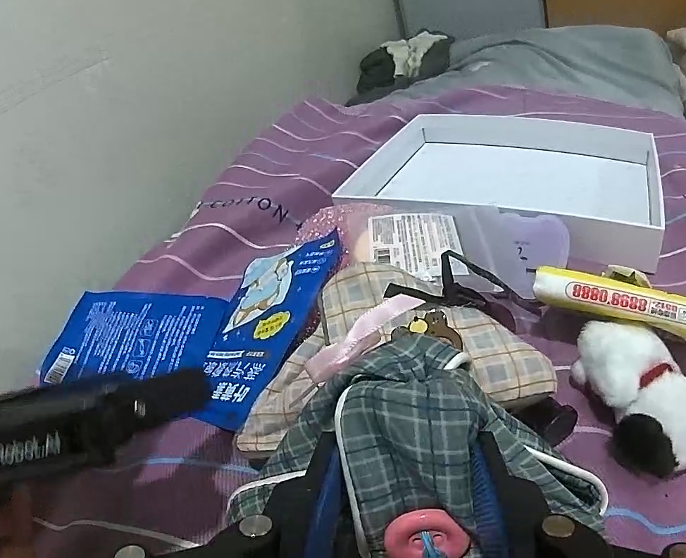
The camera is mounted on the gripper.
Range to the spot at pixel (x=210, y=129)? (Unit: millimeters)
I'd estimate 644 millimeters.
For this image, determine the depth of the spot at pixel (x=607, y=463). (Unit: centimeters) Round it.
Roughly 14 centimeters.
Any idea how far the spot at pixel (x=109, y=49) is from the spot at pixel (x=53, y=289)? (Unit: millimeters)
It comes to 313 millimeters.
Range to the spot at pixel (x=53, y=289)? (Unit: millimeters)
437 millimeters or so.
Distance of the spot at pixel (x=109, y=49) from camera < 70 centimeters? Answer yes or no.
Yes.
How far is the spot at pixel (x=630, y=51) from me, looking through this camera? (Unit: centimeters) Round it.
About 70 centimeters from the camera.
